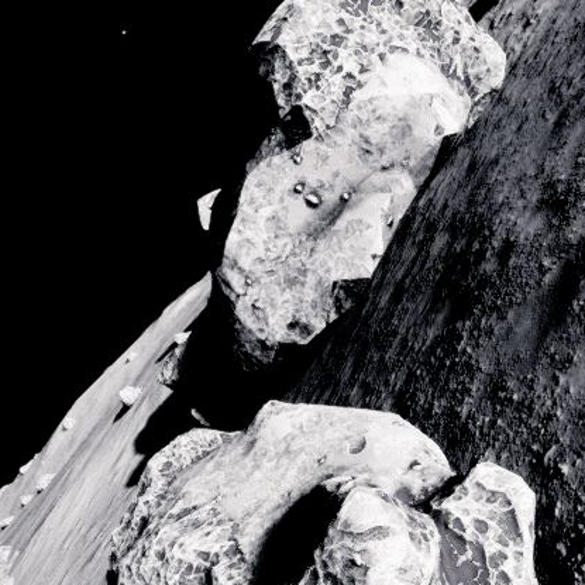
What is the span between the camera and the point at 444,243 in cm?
1116

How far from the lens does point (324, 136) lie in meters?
14.5

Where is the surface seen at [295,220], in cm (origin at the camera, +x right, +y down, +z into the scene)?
(16, -226, 1522)

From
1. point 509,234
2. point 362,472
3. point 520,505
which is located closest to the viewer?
point 520,505

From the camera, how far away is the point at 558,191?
24.2ft

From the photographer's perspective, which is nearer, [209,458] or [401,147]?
[209,458]

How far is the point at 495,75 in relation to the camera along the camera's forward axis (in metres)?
16.1

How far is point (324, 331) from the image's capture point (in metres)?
15.1

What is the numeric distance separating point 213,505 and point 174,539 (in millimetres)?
531

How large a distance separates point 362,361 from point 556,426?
714cm

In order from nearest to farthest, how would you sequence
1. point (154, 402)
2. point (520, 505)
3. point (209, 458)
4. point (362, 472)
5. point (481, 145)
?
point (520, 505) < point (362, 472) < point (209, 458) < point (481, 145) < point (154, 402)

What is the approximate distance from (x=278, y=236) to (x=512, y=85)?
30.1 ft

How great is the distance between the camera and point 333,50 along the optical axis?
14.2 meters

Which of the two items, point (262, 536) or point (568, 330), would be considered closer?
point (262, 536)

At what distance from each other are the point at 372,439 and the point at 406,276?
336 inches

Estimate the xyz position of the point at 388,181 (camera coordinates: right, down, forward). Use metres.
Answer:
(3.02, -3.36, 14.26)

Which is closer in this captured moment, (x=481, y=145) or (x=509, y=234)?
(x=509, y=234)

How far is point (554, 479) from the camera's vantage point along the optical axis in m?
3.52

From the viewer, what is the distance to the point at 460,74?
15621mm

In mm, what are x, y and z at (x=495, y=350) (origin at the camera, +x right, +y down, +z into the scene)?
(2761, 791, 5832)

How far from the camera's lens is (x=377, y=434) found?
449cm

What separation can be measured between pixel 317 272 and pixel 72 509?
1419 inches

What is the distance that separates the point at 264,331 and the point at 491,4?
2529 centimetres
